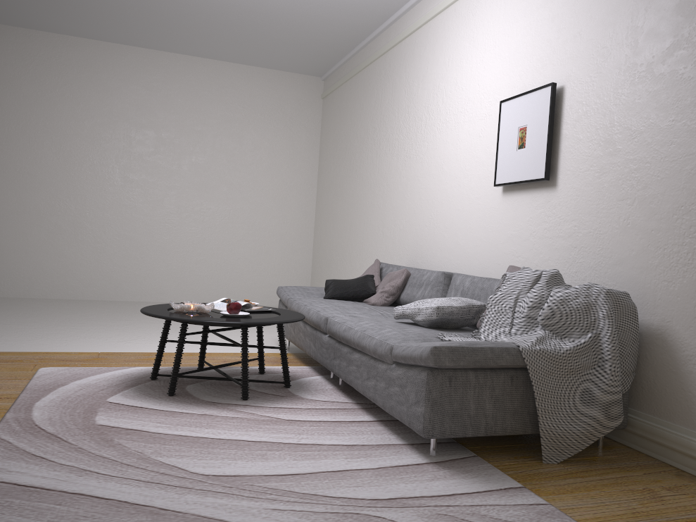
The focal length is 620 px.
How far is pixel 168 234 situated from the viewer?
8.19 meters

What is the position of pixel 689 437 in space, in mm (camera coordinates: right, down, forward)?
(1470, 758, 2628)

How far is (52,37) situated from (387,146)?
4.47 metres

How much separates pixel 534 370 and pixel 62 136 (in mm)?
6965

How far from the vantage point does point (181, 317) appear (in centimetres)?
333

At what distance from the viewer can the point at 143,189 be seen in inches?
318

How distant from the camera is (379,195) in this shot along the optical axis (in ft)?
21.0

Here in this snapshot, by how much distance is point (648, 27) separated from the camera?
3015 mm

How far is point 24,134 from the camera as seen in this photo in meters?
7.63

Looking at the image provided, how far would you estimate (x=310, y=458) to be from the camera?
2.52m

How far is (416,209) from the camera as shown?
18.1 ft

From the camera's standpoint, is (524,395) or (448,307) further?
(448,307)

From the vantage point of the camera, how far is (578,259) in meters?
3.42

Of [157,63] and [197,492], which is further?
[157,63]

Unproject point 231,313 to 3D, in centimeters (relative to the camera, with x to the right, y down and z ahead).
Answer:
(-67, 30, 360)

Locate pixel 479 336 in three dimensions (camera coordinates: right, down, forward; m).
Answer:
(0.69, 0.40, 3.25)

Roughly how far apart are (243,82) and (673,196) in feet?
21.8

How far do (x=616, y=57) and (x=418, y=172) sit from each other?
2452 millimetres

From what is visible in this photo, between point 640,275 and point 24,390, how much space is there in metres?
3.19

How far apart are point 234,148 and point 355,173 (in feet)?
6.73

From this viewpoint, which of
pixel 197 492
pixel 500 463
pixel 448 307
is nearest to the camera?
pixel 197 492

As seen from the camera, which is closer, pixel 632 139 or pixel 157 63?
pixel 632 139

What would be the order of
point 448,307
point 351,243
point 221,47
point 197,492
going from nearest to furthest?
point 197,492 → point 448,307 → point 351,243 → point 221,47
